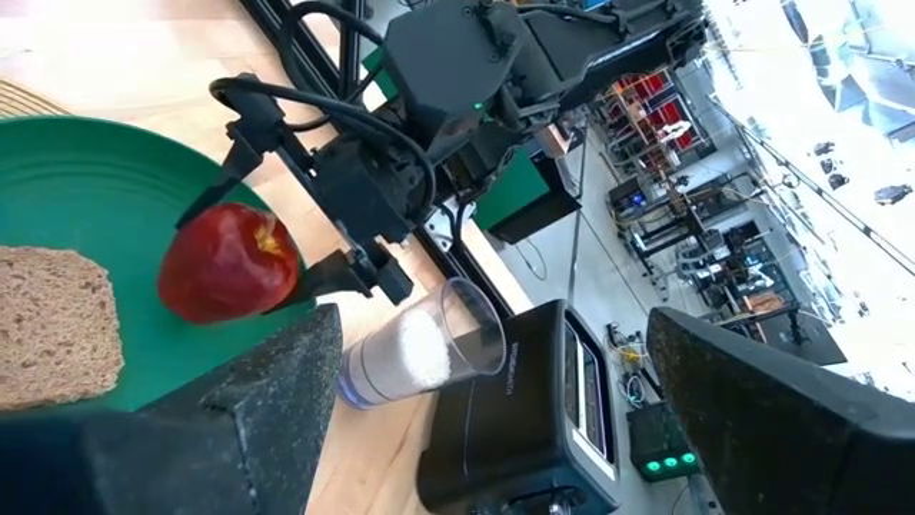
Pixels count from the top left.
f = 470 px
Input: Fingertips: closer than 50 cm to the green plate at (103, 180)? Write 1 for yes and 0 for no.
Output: 1
